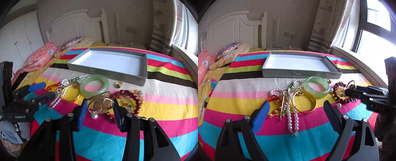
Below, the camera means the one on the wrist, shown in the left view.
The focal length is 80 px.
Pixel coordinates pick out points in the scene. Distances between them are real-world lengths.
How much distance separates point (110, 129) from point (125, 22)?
1.197m

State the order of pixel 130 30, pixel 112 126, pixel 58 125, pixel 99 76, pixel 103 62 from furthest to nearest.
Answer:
pixel 130 30
pixel 103 62
pixel 99 76
pixel 112 126
pixel 58 125

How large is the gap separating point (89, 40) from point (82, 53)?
0.847 m

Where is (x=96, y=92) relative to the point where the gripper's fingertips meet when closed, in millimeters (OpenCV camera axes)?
(-8, -12, 48)

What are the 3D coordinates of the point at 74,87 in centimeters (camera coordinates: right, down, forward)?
(-7.6, 1.9, 22.7)

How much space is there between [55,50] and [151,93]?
55.86 inches

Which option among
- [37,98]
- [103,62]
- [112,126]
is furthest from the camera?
[103,62]

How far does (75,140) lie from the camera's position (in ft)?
0.379

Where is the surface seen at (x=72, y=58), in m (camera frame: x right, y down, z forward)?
(-0.160, -0.135, 0.410)

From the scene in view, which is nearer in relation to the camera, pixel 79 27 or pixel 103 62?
pixel 103 62

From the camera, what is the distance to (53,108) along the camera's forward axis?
0.179m

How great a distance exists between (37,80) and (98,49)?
0.378 m

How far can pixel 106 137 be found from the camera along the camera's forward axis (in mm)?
116

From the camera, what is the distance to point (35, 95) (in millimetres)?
226

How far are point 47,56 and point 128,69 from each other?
119.0 centimetres

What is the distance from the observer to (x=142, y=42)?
888mm

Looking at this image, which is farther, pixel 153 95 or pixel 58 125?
pixel 153 95

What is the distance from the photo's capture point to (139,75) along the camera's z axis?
0.220 meters

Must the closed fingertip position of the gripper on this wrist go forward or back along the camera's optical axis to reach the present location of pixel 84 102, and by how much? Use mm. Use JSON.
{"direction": "back", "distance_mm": 20}

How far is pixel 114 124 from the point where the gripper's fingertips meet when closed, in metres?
0.056

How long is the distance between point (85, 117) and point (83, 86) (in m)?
0.081

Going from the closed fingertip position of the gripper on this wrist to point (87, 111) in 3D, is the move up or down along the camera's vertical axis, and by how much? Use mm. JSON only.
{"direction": "down", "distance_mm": 31}

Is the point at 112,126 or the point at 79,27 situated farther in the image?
the point at 79,27

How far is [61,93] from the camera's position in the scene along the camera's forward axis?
0.206 meters

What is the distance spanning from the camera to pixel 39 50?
0.854 m

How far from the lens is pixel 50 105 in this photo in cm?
18.2

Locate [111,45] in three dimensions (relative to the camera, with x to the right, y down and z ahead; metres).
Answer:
(0.165, -0.499, 0.949)
